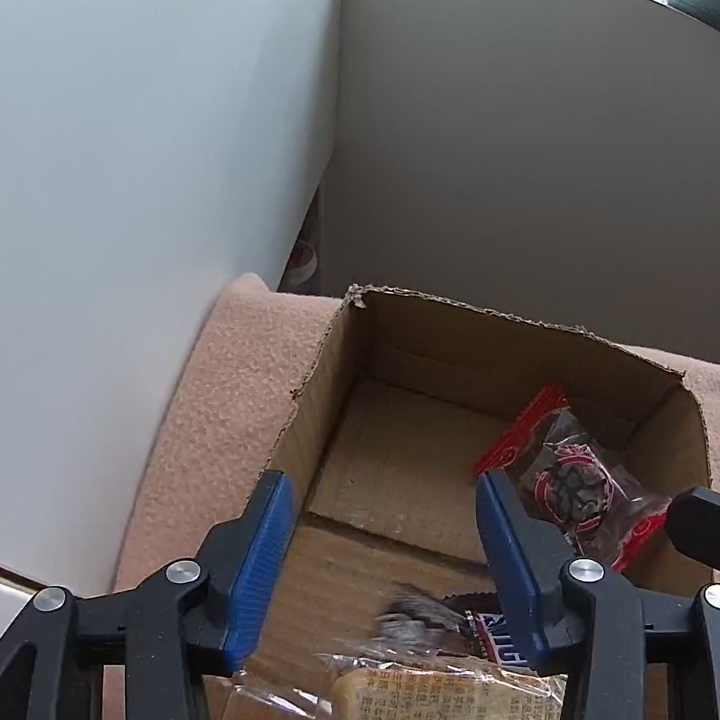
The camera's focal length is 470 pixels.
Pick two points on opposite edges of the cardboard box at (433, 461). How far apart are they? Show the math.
True span ≈ 12.5 cm
Opposite edges: (347, 297), (483, 555)
Span in pixels = √((483 − 347)² + (555 − 297)²) = 292 px
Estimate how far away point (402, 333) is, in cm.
21.1
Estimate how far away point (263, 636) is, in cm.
16.0
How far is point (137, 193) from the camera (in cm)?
17.2
